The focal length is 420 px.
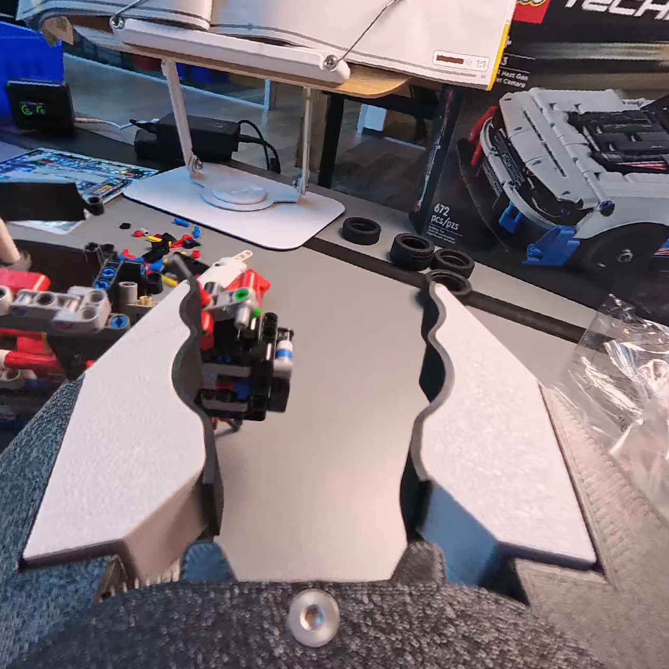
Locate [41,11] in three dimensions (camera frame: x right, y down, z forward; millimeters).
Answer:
(-273, -300, 372)

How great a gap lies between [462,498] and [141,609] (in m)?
0.047

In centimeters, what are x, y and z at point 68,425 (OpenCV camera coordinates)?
(-5.0, 1.7, 7.8)

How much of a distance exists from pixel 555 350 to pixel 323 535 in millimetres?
260

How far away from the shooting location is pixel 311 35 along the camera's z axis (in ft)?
1.141

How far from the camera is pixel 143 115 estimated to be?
3076 mm

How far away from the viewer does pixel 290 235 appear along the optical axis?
441 mm

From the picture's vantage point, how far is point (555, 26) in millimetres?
346

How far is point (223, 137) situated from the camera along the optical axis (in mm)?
552

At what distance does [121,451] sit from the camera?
73 mm

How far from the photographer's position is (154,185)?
486mm

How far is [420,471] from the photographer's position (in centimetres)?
7.3

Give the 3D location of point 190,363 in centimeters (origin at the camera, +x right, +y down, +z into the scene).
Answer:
(-3.4, 0.7, 9.9)

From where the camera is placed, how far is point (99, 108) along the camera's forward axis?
9.942 feet
